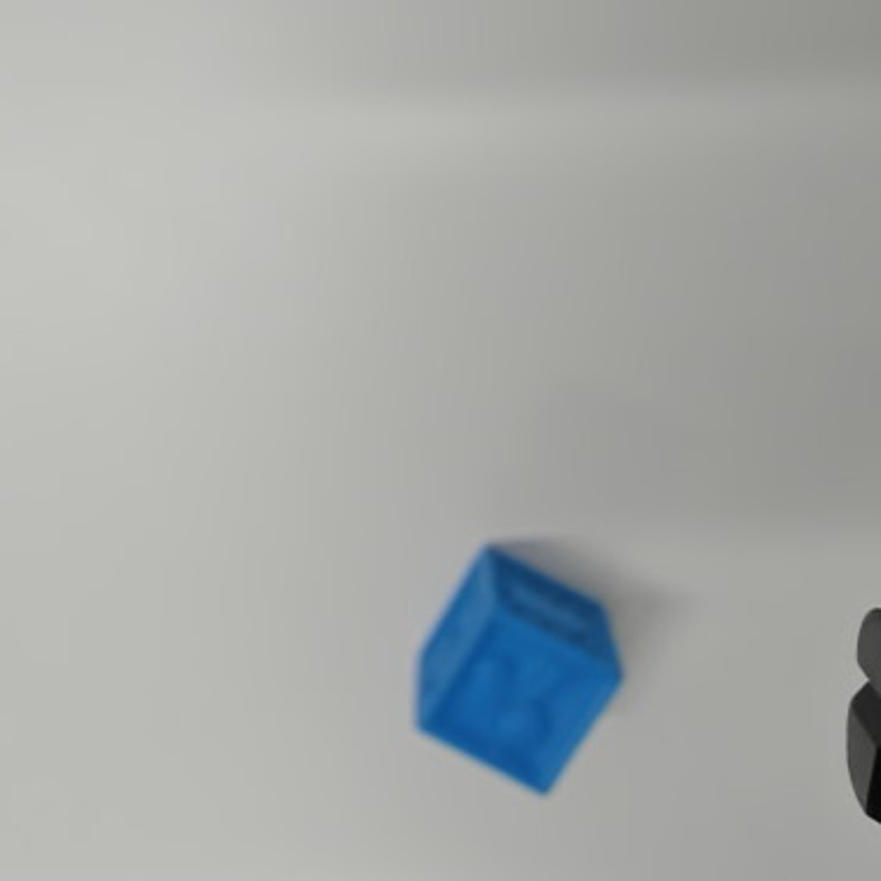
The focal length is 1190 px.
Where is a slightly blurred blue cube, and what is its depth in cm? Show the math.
Position in the image: (517, 667)
Edges: (468, 754), (569, 584)
Span in pixels = sqrt((569 - 468)^2 + (754 - 584)^2) = 198 px
True span: about 7.2 cm
Distance = focal length * true span / span in pixels = 1190 * 7.2 / 198 = 43.3 cm
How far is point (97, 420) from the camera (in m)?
0.453
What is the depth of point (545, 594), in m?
0.441
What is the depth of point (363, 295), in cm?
43.8
